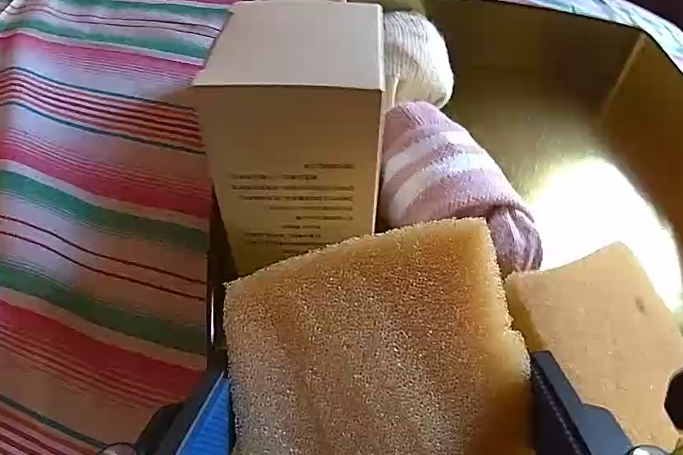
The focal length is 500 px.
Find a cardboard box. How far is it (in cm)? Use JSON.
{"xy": [287, 94], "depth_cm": 12.9}
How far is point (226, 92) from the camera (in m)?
0.127
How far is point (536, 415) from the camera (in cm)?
10.1
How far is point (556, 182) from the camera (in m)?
0.263
